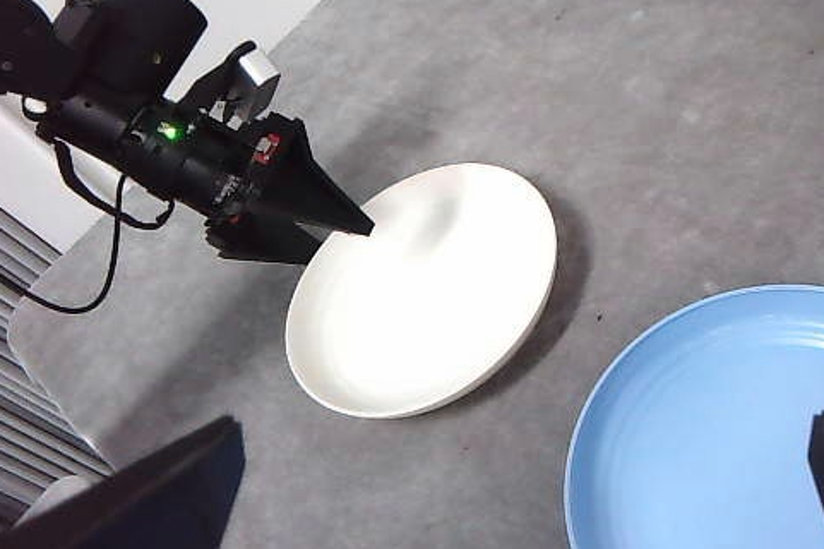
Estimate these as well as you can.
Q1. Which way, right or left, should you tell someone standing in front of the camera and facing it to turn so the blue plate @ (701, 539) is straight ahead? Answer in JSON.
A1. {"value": "left"}

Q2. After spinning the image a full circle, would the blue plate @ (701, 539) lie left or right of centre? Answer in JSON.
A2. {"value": "right"}

